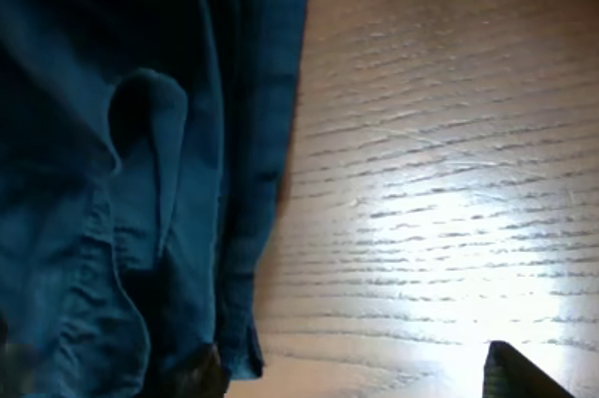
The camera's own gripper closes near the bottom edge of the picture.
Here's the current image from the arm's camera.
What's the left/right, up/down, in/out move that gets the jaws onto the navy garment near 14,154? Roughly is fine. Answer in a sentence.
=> For the jaws to reach the navy garment near 14,154, they need to travel 0.14 m to the left, 0.00 m up and 0.12 m forward.
